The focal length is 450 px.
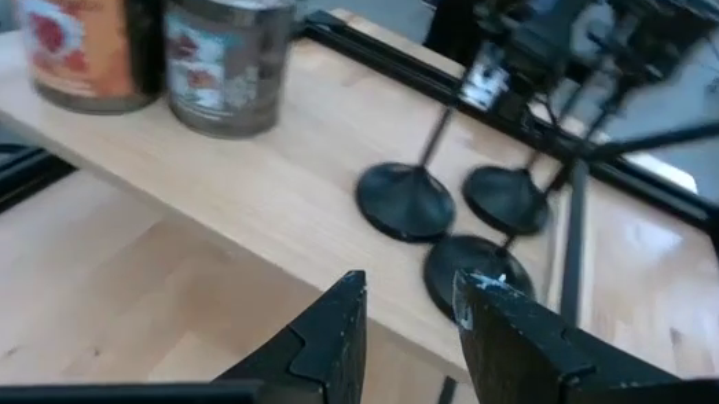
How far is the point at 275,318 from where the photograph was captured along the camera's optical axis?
37.2cm

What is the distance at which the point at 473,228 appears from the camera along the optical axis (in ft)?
0.96

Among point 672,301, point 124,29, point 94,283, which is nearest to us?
point 124,29

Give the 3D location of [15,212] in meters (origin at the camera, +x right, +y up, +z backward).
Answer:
(-0.291, -0.009, -0.378)

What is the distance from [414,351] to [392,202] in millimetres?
89

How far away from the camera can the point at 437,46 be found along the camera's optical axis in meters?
1.04

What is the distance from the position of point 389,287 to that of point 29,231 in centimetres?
31.7

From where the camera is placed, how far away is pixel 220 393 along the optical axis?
35mm

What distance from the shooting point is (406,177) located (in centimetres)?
28.2

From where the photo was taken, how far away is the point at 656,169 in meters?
0.76

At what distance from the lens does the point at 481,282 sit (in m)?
0.10

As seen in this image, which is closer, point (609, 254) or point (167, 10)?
point (167, 10)

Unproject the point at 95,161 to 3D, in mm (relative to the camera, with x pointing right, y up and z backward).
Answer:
(-146, 22, -247)

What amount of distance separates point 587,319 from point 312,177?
359 mm

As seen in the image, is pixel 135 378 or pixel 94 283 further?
pixel 94 283

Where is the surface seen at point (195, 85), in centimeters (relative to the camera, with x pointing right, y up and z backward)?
(-9.8, 6.9, -26.8)

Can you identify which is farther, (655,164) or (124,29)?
(655,164)

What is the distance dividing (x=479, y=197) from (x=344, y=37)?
21.72 inches

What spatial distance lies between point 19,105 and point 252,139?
0.13 meters

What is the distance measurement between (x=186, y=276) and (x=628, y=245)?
0.55 m

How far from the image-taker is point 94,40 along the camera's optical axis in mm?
244

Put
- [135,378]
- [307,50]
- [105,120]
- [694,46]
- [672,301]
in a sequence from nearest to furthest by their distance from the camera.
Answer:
[694,46], [105,120], [135,378], [672,301], [307,50]

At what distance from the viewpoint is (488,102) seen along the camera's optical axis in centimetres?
73.3
